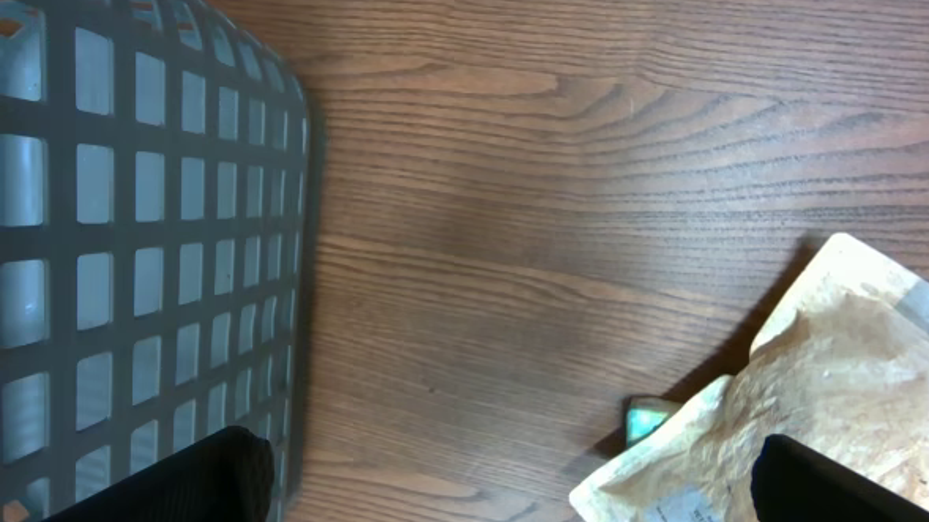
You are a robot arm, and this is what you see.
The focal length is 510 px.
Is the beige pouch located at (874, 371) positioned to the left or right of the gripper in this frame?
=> Right.
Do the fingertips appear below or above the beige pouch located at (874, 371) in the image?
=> Below.
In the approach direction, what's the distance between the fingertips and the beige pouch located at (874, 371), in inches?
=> 4.9 in.
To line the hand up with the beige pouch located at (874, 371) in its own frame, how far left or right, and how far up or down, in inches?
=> Right 6.8 in / down 2.8 in.
